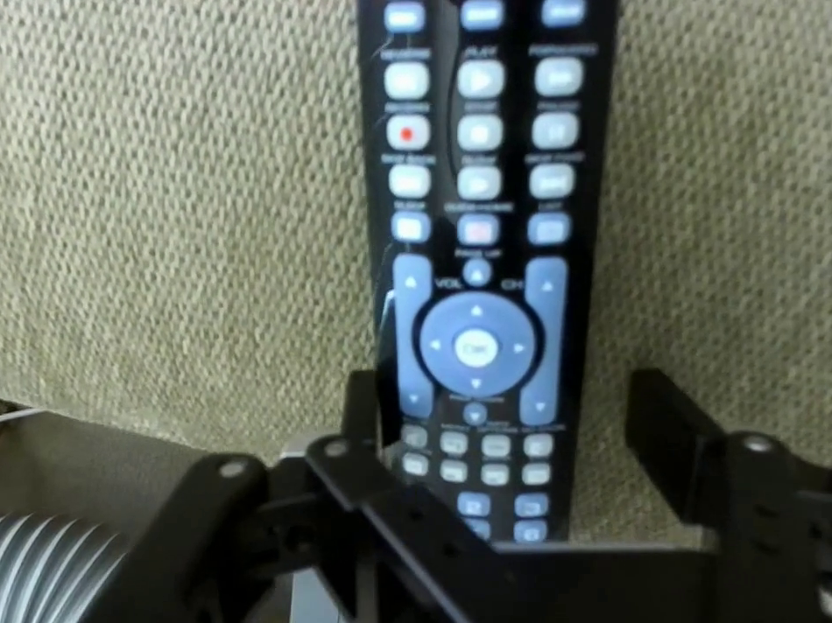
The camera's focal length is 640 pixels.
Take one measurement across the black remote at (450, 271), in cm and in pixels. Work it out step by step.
Actual size ≈ 4.5 cm
Edge pixels: (372, 271), (591, 271)
Apparent size = 591 - 372 = 219 px
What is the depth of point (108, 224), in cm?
17.3
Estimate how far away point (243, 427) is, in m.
0.20
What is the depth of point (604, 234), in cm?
15.5
